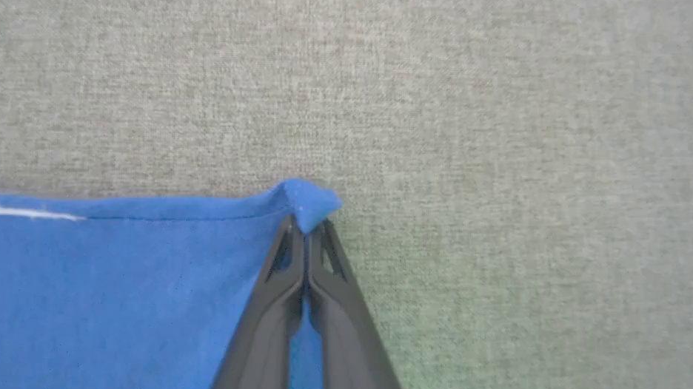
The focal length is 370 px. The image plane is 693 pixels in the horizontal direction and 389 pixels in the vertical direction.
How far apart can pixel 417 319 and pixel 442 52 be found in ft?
0.27

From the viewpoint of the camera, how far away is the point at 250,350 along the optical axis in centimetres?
6.1

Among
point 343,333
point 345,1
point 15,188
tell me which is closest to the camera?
point 343,333

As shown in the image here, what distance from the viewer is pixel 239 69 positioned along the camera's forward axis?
0.342 ft

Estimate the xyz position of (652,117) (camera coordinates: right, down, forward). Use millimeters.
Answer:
(102, -26, 129)

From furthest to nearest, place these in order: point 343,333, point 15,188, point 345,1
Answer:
point 345,1
point 15,188
point 343,333

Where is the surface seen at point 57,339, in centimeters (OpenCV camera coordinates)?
(-7.3, 3.7, 8.5)

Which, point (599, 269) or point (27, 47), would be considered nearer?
point (27, 47)

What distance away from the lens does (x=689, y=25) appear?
0.14m

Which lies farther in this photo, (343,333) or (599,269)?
(599,269)

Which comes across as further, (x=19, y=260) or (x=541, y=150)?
(x=541, y=150)

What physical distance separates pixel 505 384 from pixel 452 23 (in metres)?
0.11

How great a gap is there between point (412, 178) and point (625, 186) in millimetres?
71

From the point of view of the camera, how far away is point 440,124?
114mm

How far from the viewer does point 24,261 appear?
0.09m

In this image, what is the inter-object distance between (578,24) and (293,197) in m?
0.11

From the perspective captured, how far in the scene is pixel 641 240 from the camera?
4.86 inches

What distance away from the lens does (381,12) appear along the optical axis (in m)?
0.12

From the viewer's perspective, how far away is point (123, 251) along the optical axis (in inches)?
3.53

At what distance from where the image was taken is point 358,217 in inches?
4.19

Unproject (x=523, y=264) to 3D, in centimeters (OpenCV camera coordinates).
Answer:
(5.2, 2.1, 11.5)

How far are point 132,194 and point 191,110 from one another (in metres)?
0.03
